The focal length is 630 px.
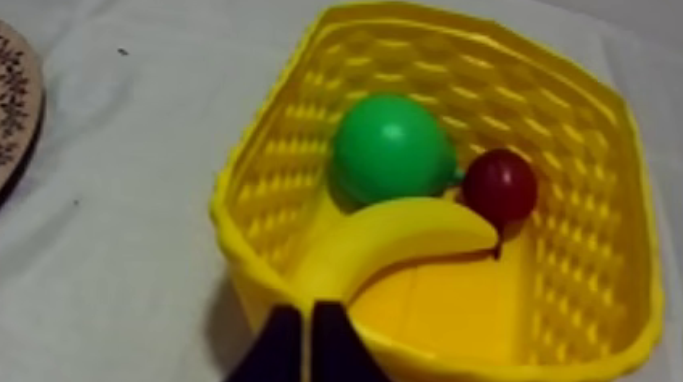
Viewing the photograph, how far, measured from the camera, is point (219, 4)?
0.50m

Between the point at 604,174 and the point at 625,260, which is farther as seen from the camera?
the point at 604,174

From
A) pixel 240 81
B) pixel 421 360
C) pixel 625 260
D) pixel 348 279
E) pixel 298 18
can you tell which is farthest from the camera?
pixel 298 18

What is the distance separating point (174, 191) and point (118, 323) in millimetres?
92

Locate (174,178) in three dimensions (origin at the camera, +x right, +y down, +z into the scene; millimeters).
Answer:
(-97, -7, 357)

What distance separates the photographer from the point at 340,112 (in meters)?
0.35

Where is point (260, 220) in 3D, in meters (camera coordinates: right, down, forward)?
(-0.036, 0.013, 0.274)

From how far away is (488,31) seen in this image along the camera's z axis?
1.113ft

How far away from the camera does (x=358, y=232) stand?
0.31 metres

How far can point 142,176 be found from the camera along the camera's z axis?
351 millimetres

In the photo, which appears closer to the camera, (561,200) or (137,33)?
(561,200)

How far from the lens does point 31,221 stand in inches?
12.34

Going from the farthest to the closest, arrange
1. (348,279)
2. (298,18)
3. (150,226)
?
(298,18) > (150,226) > (348,279)

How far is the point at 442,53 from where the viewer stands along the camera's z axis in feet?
1.15

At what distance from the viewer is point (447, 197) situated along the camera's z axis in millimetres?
371

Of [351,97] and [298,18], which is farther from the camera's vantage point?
[298,18]

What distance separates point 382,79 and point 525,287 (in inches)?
5.68

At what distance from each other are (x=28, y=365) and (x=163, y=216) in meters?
0.11

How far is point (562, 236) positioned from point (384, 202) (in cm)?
10.3

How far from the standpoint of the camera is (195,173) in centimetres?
36.3

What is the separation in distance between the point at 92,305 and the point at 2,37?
243 millimetres

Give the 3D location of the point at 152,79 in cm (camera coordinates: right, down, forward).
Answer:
(-13.0, -7.7, 41.4)

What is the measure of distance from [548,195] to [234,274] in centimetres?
22.3
